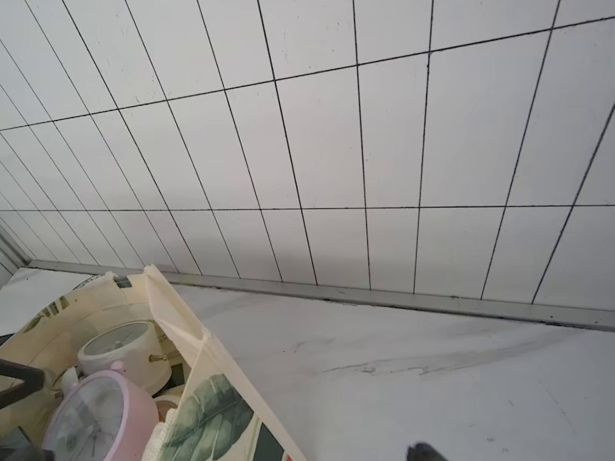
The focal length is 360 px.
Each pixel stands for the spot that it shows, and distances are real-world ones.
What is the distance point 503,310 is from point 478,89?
0.273 m

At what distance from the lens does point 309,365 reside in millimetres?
478

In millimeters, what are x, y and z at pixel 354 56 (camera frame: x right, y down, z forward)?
(37, -144, 349)

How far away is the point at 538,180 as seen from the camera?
15.64 inches

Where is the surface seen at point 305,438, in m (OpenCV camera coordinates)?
(-0.005, 0.227, 0.414)

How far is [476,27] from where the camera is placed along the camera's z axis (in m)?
0.323

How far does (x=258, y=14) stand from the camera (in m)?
0.339

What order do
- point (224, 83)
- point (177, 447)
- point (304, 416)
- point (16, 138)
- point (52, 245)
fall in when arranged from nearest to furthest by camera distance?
point (177, 447) → point (224, 83) → point (304, 416) → point (16, 138) → point (52, 245)

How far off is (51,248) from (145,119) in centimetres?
47.6

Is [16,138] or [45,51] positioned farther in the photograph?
[16,138]

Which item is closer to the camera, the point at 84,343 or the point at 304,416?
the point at 84,343

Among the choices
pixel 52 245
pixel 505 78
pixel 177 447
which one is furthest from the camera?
pixel 52 245

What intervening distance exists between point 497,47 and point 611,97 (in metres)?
0.092

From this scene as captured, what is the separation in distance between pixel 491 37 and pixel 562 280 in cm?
27.7

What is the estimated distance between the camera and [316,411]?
43.5 centimetres

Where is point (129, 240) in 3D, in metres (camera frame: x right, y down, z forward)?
(-0.329, 0.017, 0.612)

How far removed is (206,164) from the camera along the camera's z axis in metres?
0.461

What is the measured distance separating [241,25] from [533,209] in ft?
1.094

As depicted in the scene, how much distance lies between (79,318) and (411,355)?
1.266 feet

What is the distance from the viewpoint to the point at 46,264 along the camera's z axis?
73.1cm

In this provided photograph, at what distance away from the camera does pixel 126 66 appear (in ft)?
1.287

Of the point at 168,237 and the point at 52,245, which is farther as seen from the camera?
the point at 52,245

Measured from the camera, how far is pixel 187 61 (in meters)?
0.376
